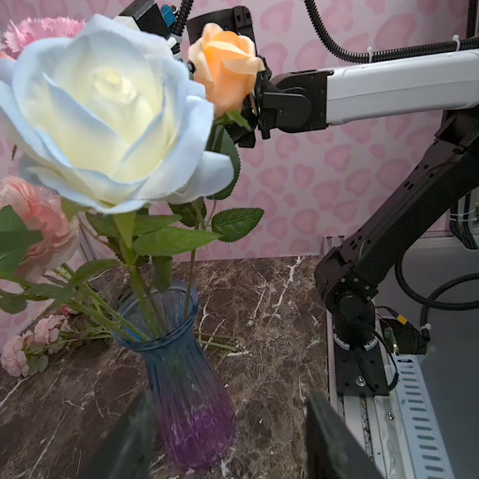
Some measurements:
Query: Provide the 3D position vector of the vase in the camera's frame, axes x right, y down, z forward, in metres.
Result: (-0.039, 0.211, 0.384)
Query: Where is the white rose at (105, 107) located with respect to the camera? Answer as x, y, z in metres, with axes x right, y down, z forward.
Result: (-0.042, -0.039, 0.107)
